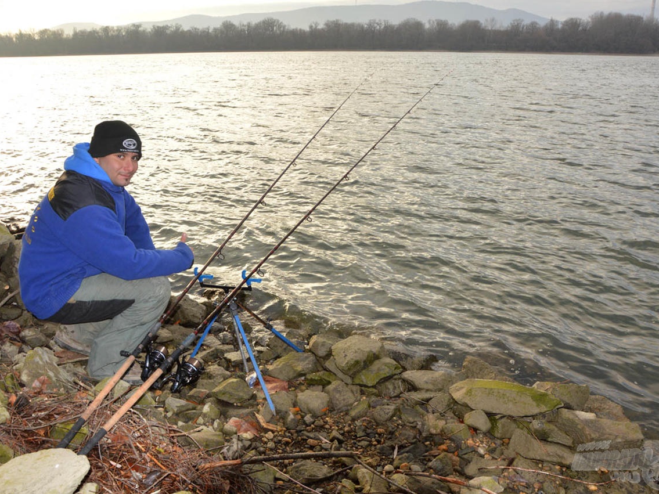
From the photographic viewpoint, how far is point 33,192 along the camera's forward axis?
11.7 meters

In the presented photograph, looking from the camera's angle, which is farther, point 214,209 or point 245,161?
point 245,161

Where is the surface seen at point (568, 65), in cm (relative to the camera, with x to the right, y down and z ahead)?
(2669, -2022, 5889)

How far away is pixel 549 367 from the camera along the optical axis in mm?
5871

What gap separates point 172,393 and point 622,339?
5.26 m

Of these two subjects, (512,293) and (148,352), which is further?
(512,293)

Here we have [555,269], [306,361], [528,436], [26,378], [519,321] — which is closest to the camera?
[26,378]

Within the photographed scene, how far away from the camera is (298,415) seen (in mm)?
4527

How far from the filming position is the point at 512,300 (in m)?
7.26

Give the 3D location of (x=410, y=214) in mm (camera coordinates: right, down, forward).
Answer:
(1619, -653, 10581)

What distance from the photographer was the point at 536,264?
8.25 meters

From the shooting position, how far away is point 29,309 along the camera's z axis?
404cm

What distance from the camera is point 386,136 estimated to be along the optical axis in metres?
17.9

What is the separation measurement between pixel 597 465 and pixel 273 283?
16.0ft

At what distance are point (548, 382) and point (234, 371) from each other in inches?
126

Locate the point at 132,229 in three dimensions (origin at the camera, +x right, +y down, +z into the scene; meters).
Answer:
(-1.77, -0.16, 4.73)

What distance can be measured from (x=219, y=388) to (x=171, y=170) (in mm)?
10242

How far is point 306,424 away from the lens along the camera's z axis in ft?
14.5

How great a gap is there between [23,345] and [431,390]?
381 centimetres

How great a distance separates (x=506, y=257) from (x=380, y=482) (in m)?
5.76

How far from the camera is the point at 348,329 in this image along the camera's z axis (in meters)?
6.65

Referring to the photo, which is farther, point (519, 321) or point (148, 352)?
point (519, 321)

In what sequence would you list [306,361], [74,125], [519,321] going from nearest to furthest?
[306,361]
[519,321]
[74,125]
